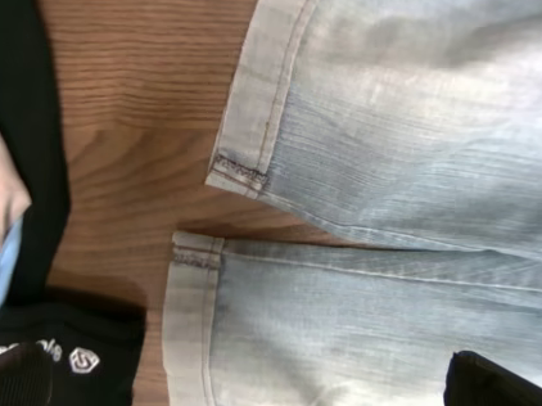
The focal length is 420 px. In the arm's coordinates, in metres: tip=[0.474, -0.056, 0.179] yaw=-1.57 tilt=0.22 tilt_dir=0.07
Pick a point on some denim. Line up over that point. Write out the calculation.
Denim: at (316, 332)
Going straight down, the gripper lands at: (254, 203)
Error right in the picture ≈ 0.046 m
Error up in the picture ≈ -0.094 m
Picture right, in the arm's axes = (cos(yaw), sin(yaw)) = (cos(-1.57), sin(-1.57)) = (0.001, -1.000)
Picture up, in the arm's axes = (-sin(yaw), cos(yaw)) = (1.000, 0.001)
Move = error right × picture right + error up × picture up = 0.046 × (0.001, -1.000) + (-0.094) × (1.000, 0.001) = (-0.094, -0.046) m
Target = tip + move = (0.474, -0.056) + (-0.094, -0.046) = (0.380, -0.102) m
Distance to move = √((-0.094)² + (-0.046)²) = 0.105 m
Already lined up (within 0.02 m)? 0.105 ≥ 0.02, so no
